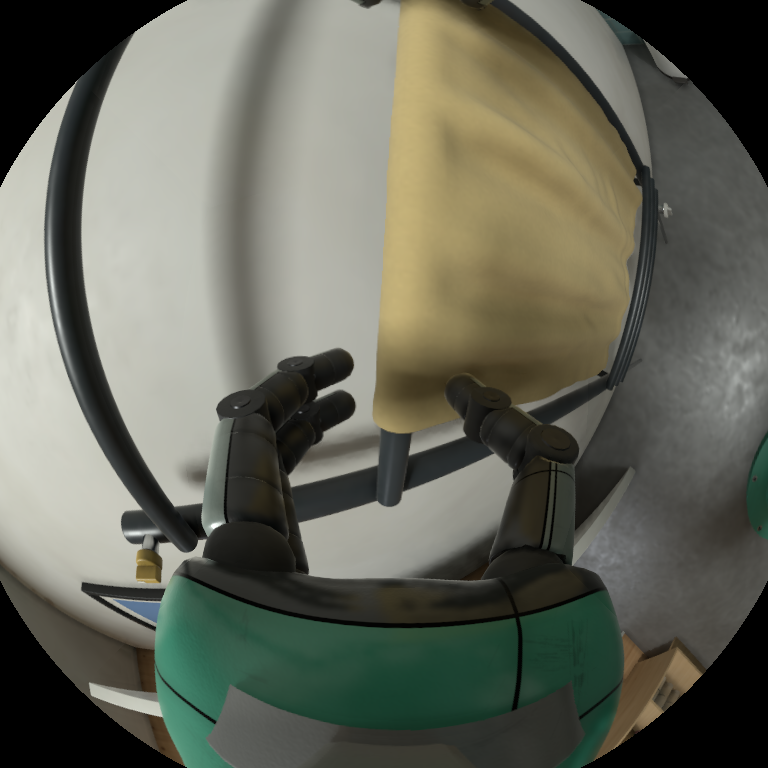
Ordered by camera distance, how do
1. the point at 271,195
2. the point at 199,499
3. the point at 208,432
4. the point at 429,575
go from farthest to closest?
1. the point at 429,575
2. the point at 199,499
3. the point at 208,432
4. the point at 271,195

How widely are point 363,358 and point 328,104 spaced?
0.775ft

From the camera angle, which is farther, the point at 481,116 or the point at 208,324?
the point at 208,324

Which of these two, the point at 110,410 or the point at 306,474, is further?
the point at 306,474

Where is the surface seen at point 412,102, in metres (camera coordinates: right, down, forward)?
(0.014, -0.133, 0.070)

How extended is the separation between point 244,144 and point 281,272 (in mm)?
112

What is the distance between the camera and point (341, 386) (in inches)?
9.71

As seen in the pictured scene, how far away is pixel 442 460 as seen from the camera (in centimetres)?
23.9

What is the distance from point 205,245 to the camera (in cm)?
13.9

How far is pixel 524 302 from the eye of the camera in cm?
16.5

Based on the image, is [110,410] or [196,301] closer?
[110,410]

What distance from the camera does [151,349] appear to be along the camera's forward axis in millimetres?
149

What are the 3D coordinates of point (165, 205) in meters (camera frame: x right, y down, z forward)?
(-0.158, -0.129, 0.108)

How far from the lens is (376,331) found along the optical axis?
236 mm

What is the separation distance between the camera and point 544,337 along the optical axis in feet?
0.560

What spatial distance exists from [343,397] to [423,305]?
6.0cm

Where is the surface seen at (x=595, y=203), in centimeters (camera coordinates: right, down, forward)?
(18.1, -15.4, 13.0)

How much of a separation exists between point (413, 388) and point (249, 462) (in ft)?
0.340

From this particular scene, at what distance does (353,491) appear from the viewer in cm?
20.2

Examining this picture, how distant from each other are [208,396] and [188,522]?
10.9cm

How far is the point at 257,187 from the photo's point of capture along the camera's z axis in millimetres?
135

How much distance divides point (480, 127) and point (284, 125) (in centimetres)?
14.4

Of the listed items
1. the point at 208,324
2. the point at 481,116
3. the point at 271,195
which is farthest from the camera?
the point at 208,324
